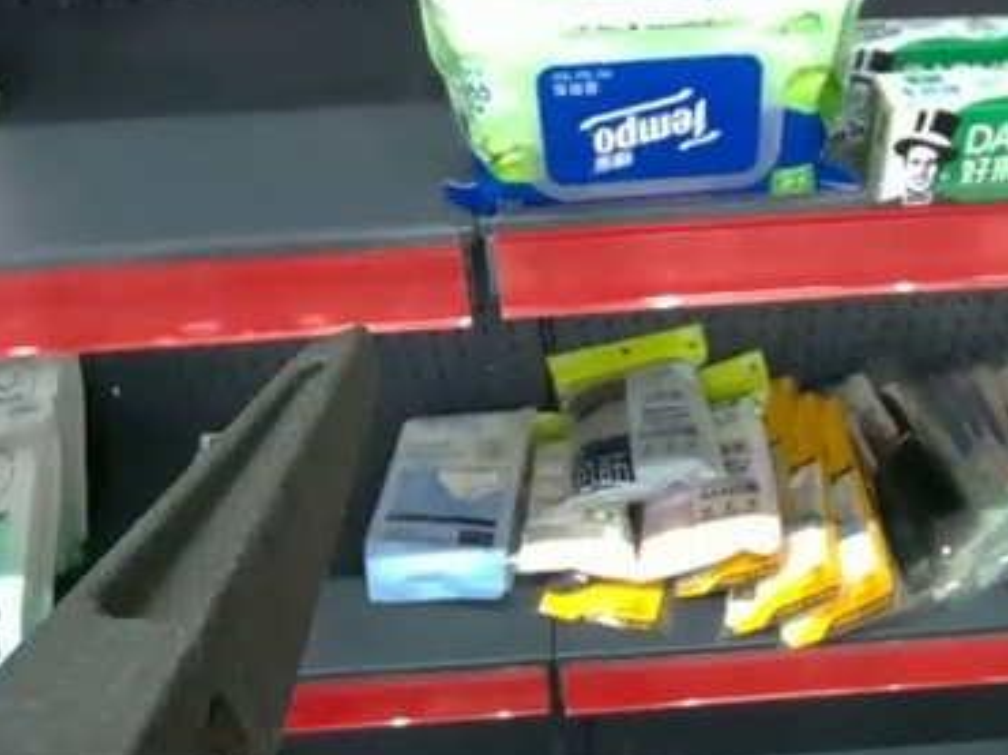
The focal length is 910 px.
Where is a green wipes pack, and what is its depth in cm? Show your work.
Position in the image: (636, 88)
Endpoints: (449, 84), (849, 63)
Apparent size = sqrt((849 - 449)^2 + (84 - 63)^2) = 401 px
Actual size ≈ 16.8 cm
Distance = focal length * actual size / apparent size = 910 * 16.8 / 401 = 38.1 cm
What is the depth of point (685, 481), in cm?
75.8
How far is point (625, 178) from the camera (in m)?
0.40
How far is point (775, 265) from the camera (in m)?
0.41
